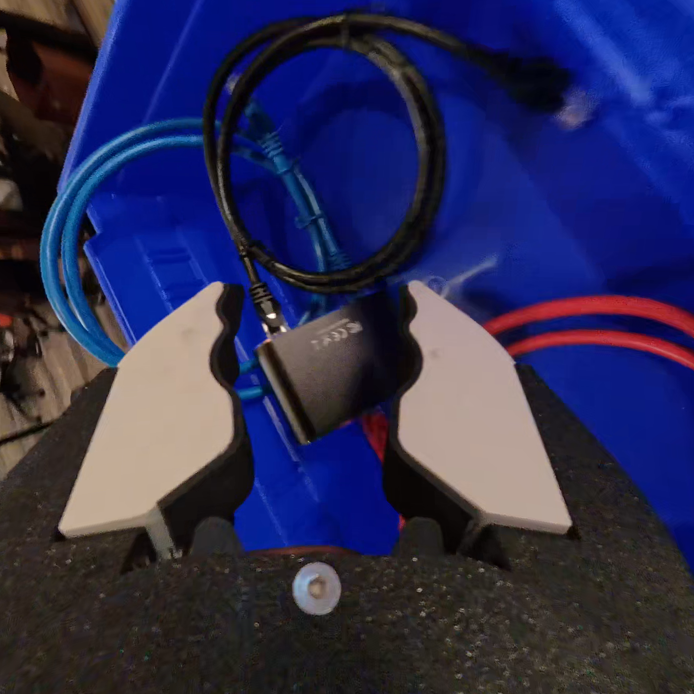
farther of the spot at pixel 254,369 and the blue plastic bin at 565,201:
the spot at pixel 254,369
estimated 3D distance, the blue plastic bin at 565,201 to the black switch at 328,371:
121mm
direct distance the spot at pixel 153,206–the spot at pixel 281,472:
169mm
distance from the spot at pixel 393,366 to the spot at pixel 340,475:
71mm
the black switch at 328,371 depth from viewpoint:
188mm
